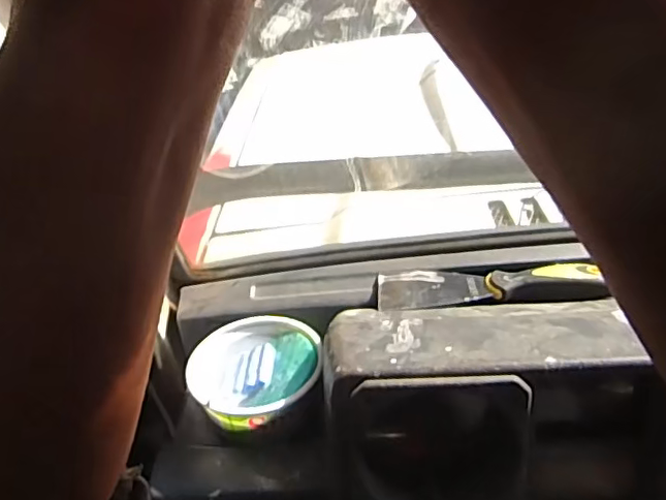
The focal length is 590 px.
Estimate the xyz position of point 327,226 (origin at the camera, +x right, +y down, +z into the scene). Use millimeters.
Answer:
(-7, -31, 783)

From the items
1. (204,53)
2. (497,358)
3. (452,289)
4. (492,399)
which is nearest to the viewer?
(204,53)

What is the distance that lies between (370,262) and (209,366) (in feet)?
0.607

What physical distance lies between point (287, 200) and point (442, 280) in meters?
0.379

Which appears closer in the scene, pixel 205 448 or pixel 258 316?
pixel 205 448

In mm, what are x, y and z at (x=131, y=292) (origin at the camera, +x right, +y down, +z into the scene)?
(-51, 11, 148)

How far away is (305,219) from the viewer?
842 millimetres

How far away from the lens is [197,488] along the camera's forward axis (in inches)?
18.11

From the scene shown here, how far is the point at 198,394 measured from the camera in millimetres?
474

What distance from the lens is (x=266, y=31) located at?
0.898 ft

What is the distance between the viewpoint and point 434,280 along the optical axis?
1.769 ft

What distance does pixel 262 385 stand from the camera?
48.8 centimetres

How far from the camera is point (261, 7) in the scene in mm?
256

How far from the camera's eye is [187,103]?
4.88 inches

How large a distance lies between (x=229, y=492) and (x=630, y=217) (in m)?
0.399

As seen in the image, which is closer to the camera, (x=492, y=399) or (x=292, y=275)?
(x=492, y=399)

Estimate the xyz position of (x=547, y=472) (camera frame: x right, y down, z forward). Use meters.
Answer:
(0.149, 0.155, 0.413)

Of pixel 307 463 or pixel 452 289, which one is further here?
pixel 452 289

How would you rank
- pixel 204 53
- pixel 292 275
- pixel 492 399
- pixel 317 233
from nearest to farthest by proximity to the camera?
pixel 204 53 < pixel 492 399 < pixel 292 275 < pixel 317 233

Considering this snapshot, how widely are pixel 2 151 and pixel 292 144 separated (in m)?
0.939

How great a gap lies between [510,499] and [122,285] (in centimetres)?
36.4

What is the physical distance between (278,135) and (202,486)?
704 mm

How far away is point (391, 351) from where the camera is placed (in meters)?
0.403
